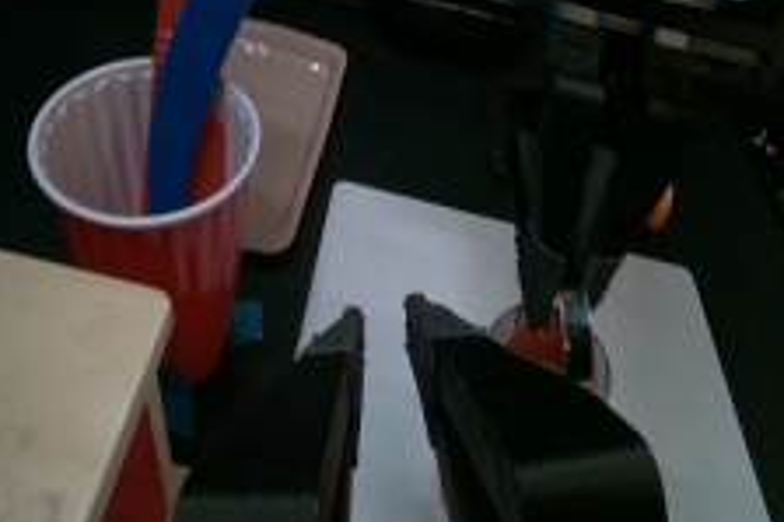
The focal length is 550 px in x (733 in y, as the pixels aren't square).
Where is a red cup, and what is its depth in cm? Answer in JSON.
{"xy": [89, 138], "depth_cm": 25.5}
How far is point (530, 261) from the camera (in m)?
0.221
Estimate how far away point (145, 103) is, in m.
0.273
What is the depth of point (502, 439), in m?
0.079
